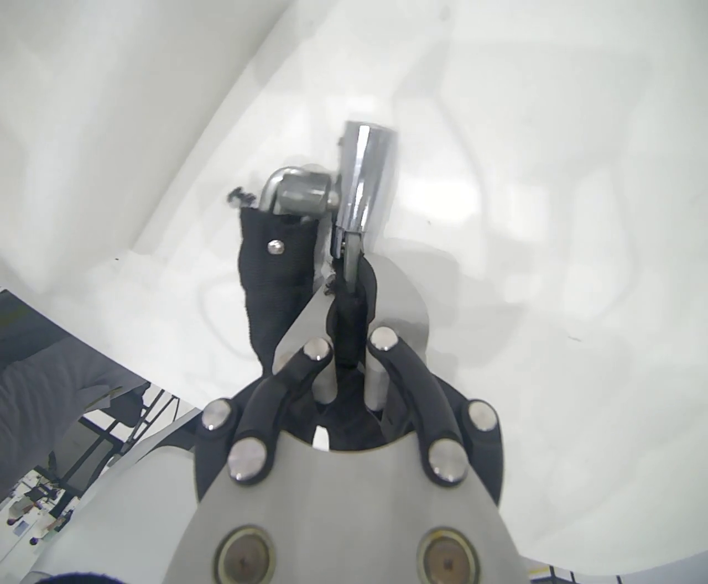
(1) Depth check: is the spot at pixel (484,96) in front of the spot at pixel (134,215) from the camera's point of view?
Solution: yes
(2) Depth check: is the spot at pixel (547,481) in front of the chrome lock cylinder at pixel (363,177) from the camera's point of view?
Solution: no
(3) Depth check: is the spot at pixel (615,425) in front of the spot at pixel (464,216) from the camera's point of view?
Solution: no
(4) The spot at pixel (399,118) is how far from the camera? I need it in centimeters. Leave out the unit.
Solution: 8.9
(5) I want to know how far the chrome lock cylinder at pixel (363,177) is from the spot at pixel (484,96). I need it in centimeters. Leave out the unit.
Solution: 4.5
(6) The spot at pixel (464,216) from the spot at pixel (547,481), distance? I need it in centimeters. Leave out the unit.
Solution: 18.4
